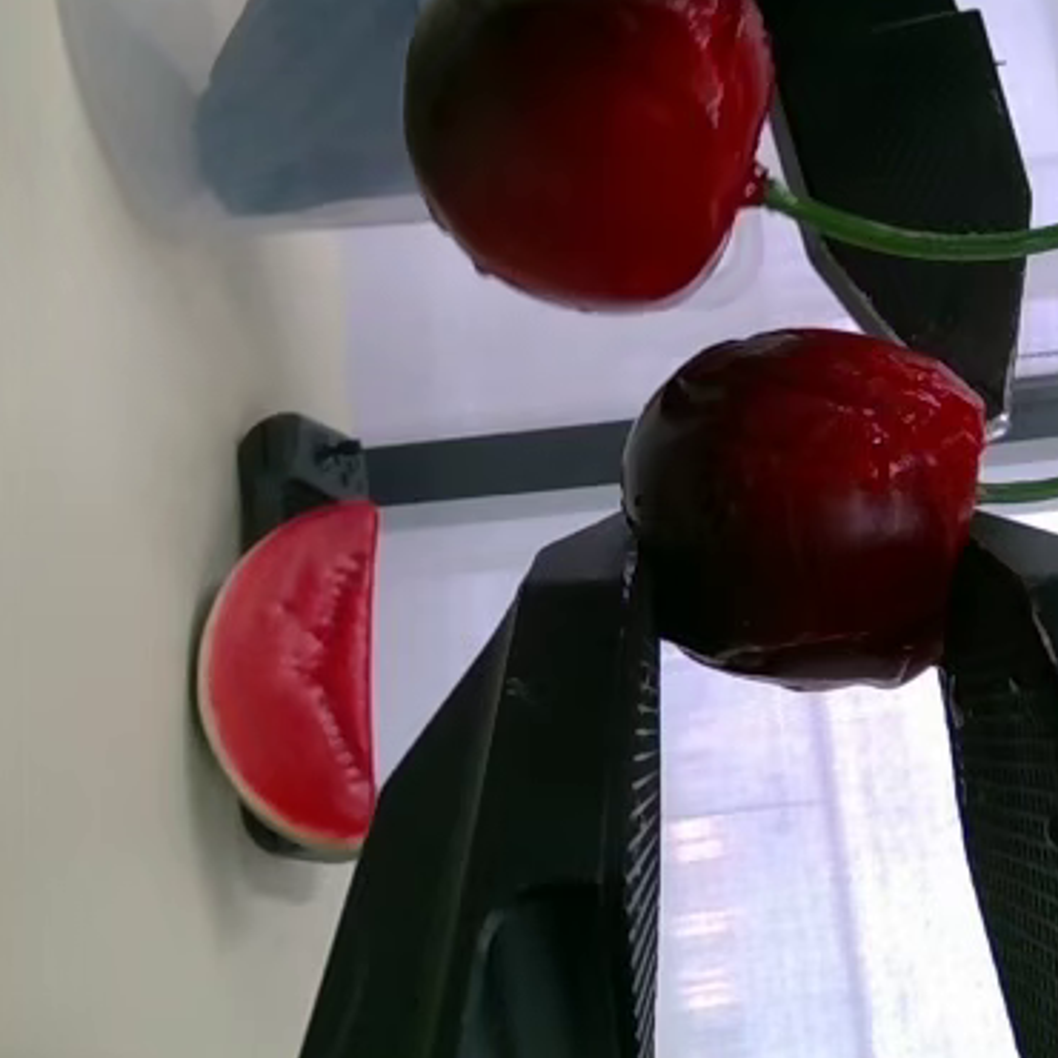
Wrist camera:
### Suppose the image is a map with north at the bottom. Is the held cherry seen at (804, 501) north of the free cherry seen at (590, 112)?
yes

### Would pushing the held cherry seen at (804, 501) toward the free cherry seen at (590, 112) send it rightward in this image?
no

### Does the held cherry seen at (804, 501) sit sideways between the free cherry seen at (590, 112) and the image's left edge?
no

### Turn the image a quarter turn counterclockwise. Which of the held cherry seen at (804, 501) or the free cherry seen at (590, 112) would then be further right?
the held cherry

